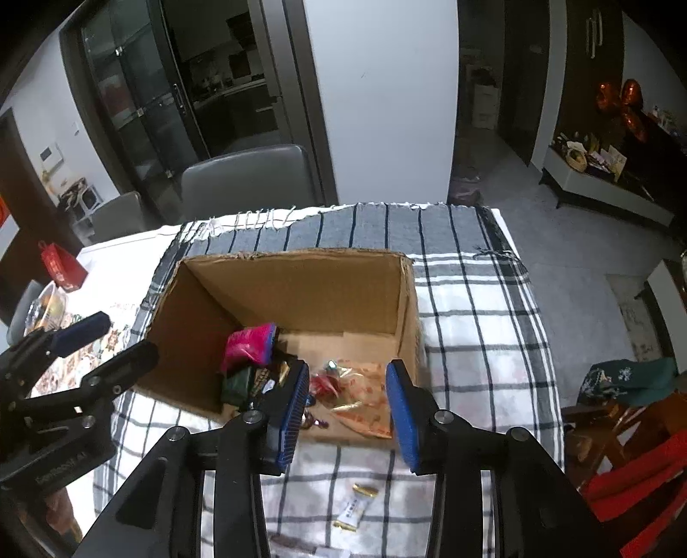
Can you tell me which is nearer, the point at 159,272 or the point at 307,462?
the point at 307,462

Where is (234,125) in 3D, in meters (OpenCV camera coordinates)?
(-1.439, -2.160, 2.632)

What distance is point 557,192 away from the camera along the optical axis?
1.570 meters

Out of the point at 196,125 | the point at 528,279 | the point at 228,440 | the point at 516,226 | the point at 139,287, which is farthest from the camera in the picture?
the point at 516,226

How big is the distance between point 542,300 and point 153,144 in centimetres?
245.5

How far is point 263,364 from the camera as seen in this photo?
0.286 meters

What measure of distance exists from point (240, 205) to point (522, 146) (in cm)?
275.7

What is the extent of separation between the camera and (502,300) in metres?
0.344

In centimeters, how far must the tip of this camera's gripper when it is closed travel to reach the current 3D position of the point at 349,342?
19.7

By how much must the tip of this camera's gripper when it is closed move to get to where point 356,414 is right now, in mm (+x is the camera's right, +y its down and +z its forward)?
(9, 90, 132)

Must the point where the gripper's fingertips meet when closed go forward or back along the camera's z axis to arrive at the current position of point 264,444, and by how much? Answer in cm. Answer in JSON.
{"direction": "back", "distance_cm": 5.7}

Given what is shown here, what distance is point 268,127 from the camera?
8.737 feet

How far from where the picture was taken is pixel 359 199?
1383mm

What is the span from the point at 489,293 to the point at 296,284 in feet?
0.911

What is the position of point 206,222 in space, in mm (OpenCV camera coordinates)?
(-334, -176, 549)

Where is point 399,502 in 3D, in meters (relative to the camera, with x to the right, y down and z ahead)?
(0.056, 0.222, 0.218)

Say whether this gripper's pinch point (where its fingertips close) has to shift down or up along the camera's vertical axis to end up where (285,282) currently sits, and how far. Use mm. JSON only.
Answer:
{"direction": "up", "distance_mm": 50}

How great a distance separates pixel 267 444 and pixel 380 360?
0.821 ft

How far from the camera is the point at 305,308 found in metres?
0.296

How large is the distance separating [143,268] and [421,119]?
3.891 feet

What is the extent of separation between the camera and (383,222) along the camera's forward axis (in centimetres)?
46.5

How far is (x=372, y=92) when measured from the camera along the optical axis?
0.876 m

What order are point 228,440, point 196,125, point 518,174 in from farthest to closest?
point 518,174
point 196,125
point 228,440

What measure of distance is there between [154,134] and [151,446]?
1720mm

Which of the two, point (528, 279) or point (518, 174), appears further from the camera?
point (518, 174)

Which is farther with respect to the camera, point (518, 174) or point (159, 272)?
point (518, 174)

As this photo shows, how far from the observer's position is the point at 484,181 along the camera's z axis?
5.756 feet
